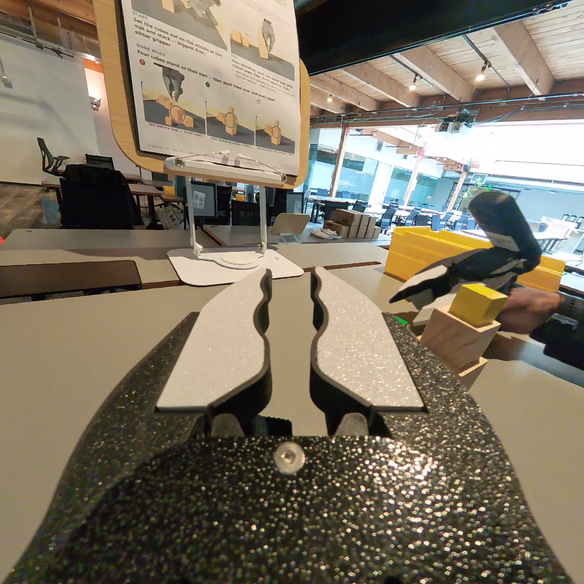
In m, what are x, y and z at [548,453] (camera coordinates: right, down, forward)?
(0.215, 0.135, 0.206)

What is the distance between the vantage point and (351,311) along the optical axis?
0.097 meters

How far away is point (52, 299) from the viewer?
0.280 metres

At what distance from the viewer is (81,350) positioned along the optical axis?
0.222 metres

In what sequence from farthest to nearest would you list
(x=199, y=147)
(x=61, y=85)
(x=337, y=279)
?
(x=61, y=85)
(x=199, y=147)
(x=337, y=279)

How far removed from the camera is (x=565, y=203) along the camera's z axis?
4983 mm

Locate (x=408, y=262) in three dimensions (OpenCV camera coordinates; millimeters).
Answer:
(253, -64, 532)

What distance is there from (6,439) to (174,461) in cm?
19.2

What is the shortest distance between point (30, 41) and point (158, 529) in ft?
24.809

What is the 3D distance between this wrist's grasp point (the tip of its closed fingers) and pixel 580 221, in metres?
7.764

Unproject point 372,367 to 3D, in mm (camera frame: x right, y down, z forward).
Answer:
(24, 23, 74)

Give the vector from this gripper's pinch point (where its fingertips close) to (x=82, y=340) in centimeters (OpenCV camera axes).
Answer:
(-19.9, 5.6, 9.0)

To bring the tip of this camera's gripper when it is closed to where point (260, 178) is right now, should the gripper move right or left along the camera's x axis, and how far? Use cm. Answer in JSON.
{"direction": "left", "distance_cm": 5.9}

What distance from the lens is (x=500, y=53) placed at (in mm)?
3653

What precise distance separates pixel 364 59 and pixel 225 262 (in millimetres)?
3640

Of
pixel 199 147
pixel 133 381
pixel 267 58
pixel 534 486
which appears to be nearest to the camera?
pixel 133 381

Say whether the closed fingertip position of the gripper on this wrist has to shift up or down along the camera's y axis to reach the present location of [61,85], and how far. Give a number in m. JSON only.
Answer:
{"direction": "up", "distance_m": 4.014}

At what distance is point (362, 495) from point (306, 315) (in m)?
0.297

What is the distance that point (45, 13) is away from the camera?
3.965m

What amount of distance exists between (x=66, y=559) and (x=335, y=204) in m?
3.550

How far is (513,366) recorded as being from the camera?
31.2 centimetres

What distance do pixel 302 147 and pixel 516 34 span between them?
4838mm

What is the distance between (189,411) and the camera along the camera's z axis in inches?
2.45

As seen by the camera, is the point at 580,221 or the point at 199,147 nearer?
the point at 199,147

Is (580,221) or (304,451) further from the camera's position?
(580,221)

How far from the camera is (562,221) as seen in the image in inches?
192.89
